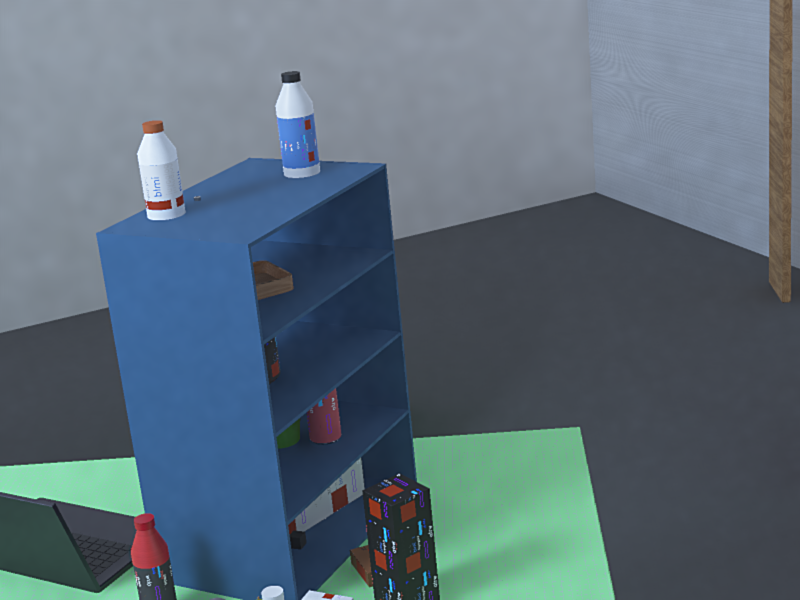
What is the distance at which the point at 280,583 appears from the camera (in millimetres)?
2125

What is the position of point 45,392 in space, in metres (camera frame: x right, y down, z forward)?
(-1.251, 0.326, 4.941)

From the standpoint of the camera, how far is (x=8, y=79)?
17.394ft

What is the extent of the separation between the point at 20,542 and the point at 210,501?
342 mm

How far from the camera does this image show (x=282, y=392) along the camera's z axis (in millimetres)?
2169

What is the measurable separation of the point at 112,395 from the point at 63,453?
1.445 feet

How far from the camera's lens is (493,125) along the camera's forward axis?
6288 millimetres

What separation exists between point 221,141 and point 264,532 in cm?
381.2

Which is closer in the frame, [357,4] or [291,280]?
[291,280]

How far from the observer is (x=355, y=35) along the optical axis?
587.4cm

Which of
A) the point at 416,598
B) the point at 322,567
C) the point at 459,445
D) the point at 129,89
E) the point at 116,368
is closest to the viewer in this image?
the point at 416,598

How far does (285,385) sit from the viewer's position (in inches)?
86.34

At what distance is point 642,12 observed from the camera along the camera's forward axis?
5.96 m

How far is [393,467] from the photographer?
2473 millimetres

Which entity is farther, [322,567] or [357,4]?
[357,4]

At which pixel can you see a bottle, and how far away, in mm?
[151, 561], 2084 mm

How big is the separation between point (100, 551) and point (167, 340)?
1.570 ft

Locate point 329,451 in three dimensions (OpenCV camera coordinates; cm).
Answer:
(-11.5, 24.8, 229.0)
